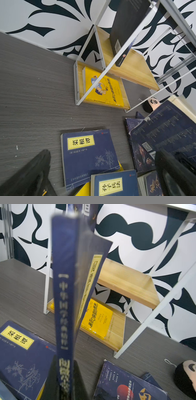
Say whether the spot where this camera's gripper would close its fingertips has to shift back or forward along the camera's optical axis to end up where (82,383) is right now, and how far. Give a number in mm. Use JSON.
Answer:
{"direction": "back", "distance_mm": 25}

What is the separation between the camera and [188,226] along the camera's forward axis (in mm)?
449

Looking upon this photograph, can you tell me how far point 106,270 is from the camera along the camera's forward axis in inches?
13.13

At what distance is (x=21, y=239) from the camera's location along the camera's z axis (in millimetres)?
553

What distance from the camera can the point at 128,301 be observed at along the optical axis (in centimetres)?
59.9

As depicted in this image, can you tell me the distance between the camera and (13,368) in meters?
0.210

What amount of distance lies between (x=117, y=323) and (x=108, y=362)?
0.514 ft

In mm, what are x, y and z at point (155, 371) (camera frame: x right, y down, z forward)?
(179, 213, 416)

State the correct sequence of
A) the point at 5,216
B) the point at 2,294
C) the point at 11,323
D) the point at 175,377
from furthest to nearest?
the point at 5,216 > the point at 175,377 > the point at 2,294 > the point at 11,323

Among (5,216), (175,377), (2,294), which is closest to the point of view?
(2,294)

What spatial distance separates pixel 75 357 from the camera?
0.319m

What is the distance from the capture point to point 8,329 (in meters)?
0.267

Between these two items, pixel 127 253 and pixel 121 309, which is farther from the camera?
pixel 121 309

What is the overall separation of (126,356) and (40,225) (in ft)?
2.197

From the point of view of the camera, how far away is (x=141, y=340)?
500mm

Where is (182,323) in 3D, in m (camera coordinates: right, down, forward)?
(0.361, 0.090, 0.602)

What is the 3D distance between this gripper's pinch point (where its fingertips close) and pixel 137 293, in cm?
23.7

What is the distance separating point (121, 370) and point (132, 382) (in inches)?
1.25

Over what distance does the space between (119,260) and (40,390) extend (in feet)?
1.693

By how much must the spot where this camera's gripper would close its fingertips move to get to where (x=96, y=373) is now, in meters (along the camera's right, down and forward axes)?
(0.018, 0.137, 0.227)

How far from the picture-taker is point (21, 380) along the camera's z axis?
20.1 centimetres

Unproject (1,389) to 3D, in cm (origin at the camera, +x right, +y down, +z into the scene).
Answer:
(-17.8, 15.5, 16.5)

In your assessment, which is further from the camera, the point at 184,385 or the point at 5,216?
the point at 5,216

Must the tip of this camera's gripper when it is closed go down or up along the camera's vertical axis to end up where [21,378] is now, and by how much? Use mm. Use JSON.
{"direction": "down", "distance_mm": 106}

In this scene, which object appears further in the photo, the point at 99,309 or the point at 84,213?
the point at 99,309

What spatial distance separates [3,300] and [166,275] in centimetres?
65.2

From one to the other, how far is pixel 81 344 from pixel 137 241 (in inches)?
16.80
